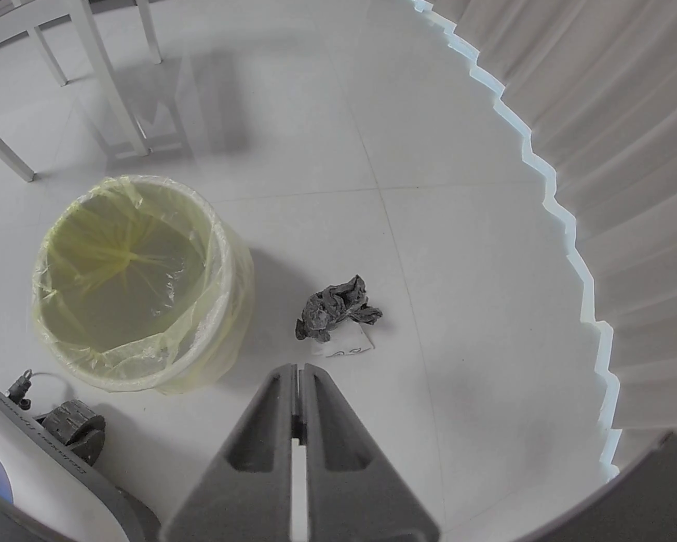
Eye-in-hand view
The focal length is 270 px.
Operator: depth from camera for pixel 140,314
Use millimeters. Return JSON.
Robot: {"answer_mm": 325}
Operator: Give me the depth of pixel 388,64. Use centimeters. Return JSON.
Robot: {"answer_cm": 76.9}
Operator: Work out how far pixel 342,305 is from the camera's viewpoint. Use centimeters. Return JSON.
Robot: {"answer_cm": 36.2}
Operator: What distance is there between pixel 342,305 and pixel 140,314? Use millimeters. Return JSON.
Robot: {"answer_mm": 289}
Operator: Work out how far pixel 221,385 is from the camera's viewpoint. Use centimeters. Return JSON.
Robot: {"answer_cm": 42.8}
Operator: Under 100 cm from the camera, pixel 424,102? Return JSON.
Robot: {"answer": true}
